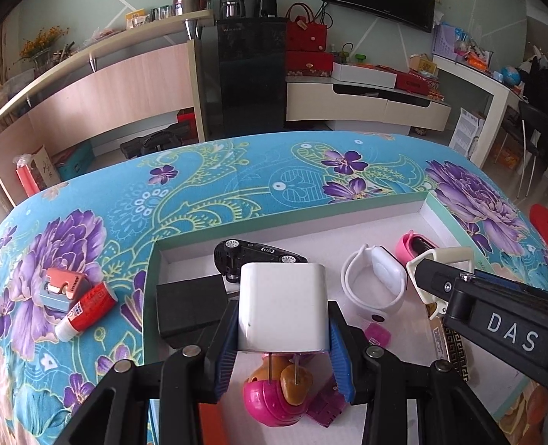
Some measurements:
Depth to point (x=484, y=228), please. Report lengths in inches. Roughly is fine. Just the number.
9
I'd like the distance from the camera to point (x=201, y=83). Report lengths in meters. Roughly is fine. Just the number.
0.94
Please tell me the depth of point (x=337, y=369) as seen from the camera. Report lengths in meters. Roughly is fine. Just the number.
0.08
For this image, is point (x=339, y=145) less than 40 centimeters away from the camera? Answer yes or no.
Yes
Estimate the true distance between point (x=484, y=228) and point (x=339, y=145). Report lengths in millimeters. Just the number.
250
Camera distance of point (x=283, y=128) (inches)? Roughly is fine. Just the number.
51
